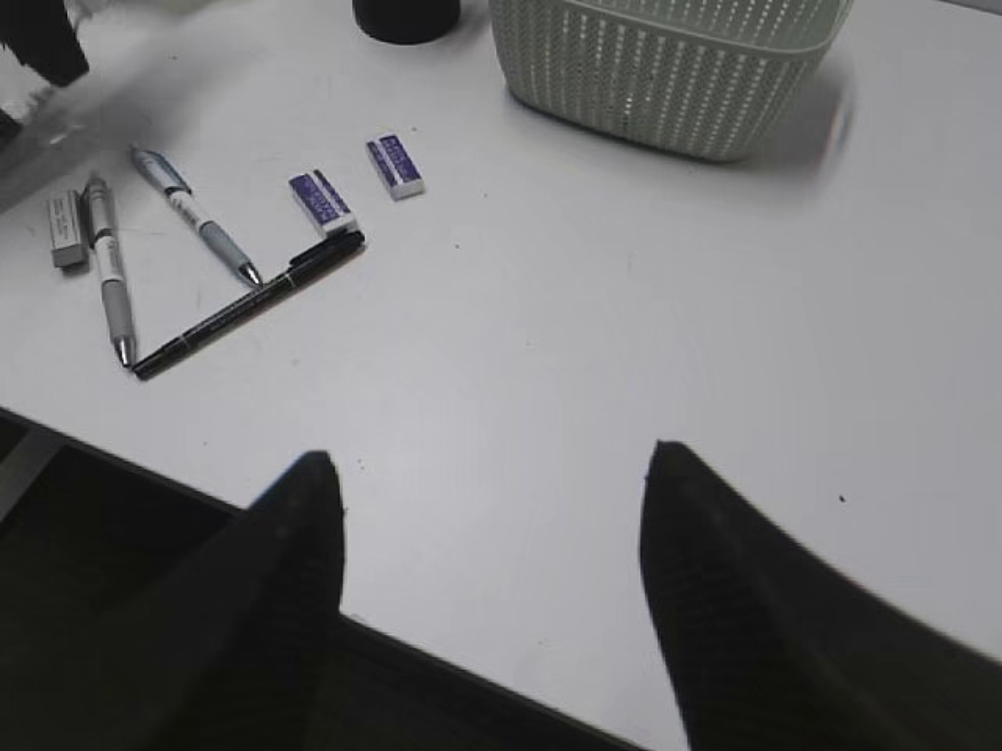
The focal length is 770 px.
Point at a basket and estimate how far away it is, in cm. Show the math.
Location: (691, 77)
Opposite edges: (508, 80), (803, 80)
Span in pixels = 803 - 508 = 295 px
Actual span ~ 17.7 cm
Depth = focal length * actual span / span in pixels = 770 * 17.7 / 295 = 46.2 cm
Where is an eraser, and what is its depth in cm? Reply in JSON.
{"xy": [392, 160], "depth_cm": 46.2}
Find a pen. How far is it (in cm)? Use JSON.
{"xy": [154, 168], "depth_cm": 45.6}
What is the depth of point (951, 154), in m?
0.493
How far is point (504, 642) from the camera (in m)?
0.317
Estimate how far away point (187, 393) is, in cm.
38.0
